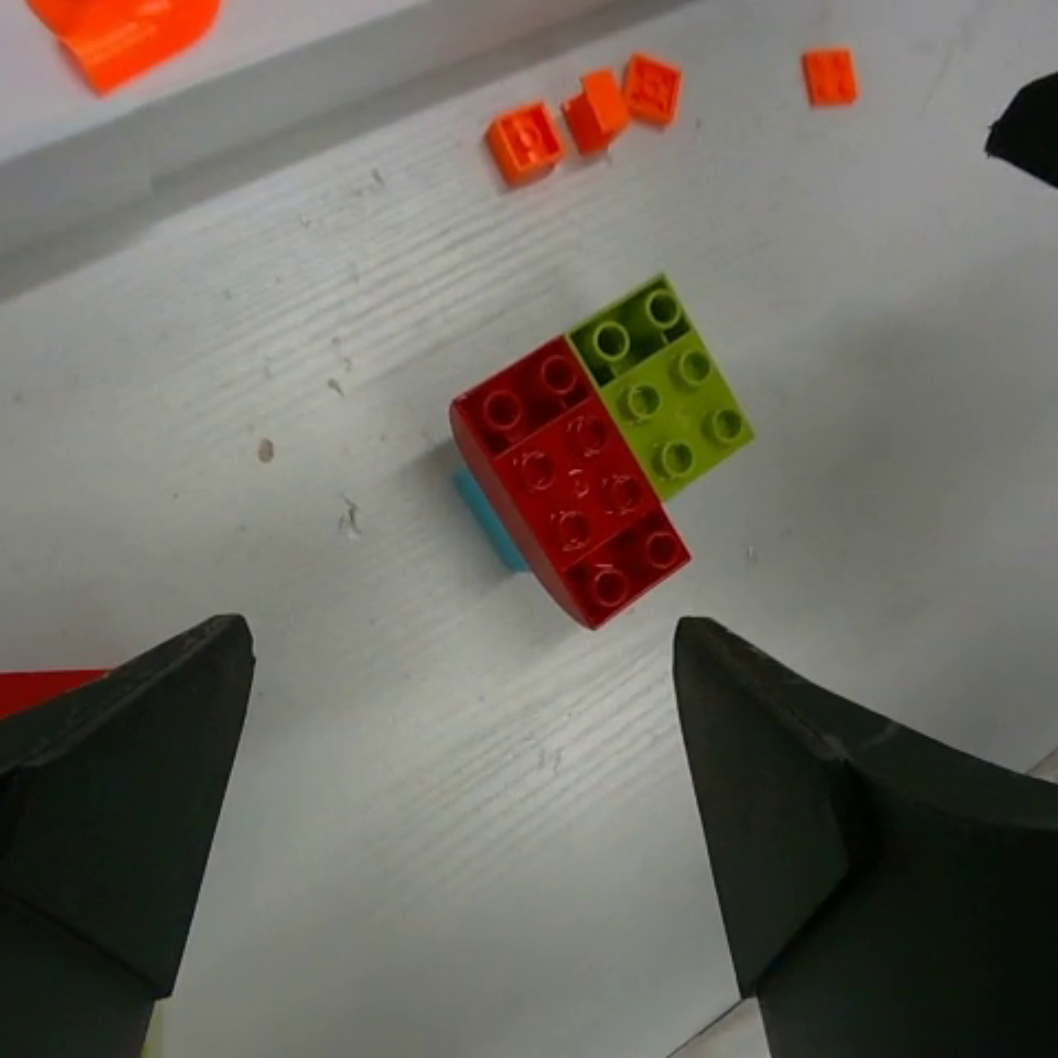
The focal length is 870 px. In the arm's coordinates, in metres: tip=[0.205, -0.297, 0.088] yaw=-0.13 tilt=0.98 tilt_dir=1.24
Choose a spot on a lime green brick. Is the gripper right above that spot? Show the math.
Lime green brick: pixel (642, 351)
Where the gripper would land: (399, 621)
Gap right in the picture ≈ 0.057 m
Gap up in the picture ≈ 0.068 m
Picture right, in the arm's axes = (cos(yaw), sin(yaw)) = (cos(-0.13), sin(-0.13)) = (0.992, -0.130)
Picture up, in the arm's axes = (-sin(yaw), cos(yaw)) = (0.130, 0.992)
Move = gap right · picture right + gap up · picture up = 0.057 · (0.992, -0.130) + 0.068 · (0.130, 0.992) = (0.065, 0.060) m
Target = tip + move = (0.205, -0.297) + (0.065, 0.060) = (0.270, -0.237) m
Distance to move = √(0.065² + 0.060²) = 0.088 m
Lined up (within 0.02 m)? 0.088 ≥ 0.02, so no
